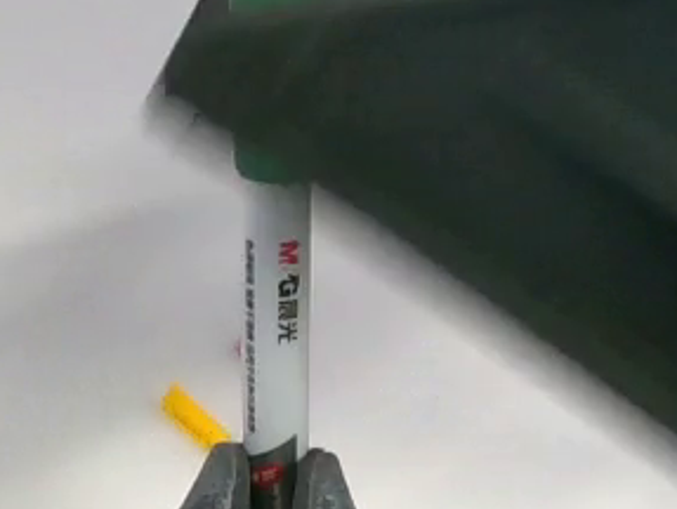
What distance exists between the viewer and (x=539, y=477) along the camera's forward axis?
1.789 ft

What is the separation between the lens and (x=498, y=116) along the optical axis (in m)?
0.101

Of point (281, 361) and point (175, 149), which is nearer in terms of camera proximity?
point (281, 361)

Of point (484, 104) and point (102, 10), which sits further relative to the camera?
point (102, 10)

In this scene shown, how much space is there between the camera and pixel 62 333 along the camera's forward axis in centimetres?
44.2

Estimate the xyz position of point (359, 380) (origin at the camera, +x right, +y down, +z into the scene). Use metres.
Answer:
(0.012, 0.072, 0.524)

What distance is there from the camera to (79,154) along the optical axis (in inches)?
20.92

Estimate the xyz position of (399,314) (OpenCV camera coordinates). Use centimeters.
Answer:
(3.8, 3.8, 58.0)

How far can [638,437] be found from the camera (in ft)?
2.056

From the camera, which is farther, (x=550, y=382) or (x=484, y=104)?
(x=550, y=382)

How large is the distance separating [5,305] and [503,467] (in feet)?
0.959

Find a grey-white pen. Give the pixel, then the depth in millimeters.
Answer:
(274, 335), 127 millimeters

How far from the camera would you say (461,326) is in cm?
60.5

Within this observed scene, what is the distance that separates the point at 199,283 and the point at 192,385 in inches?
2.75

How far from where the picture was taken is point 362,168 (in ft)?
0.345

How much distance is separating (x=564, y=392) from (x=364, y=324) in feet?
0.514

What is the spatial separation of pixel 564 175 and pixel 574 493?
1.604ft

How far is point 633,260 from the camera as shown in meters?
0.108

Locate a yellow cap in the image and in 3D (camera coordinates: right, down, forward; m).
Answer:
(194, 413), at (-0.069, 0.077, 0.440)
